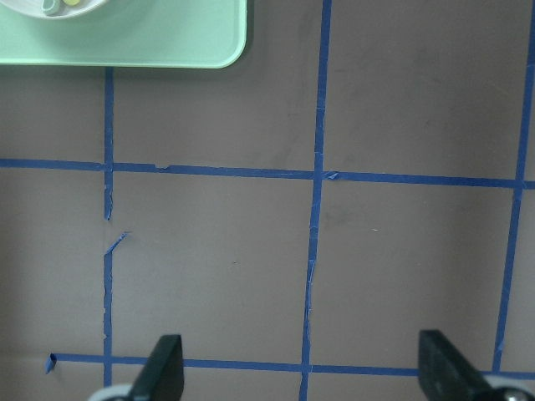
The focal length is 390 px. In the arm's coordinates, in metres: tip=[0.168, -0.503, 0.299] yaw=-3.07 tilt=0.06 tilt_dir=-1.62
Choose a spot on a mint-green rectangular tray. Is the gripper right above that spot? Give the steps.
Mint-green rectangular tray: at (185, 33)
Where the gripper would land: (280, 239)
Offset right in the picture ≈ -0.100 m
Offset up in the picture ≈ 0.236 m
Picture right, in the arm's axes = (cos(yaw), sin(yaw)) = (cos(-3.07), sin(-3.07)) = (-0.997, -0.072)
Picture up, in the arm's axes = (-sin(yaw), cos(yaw)) = (0.072, -0.997)
Move = offset right × picture right + offset up × picture up = -0.100 × (-0.997, -0.072) + 0.236 × (0.072, -0.997) = (0.117, -0.228) m
Target = tip + move = (0.168, -0.503) + (0.117, -0.228) = (0.285, -0.731) m
Distance to move = √(0.117² + (-0.228)²) = 0.256 m
Lined up (within 0.02 m)? 0.256 ≥ 0.02, so no
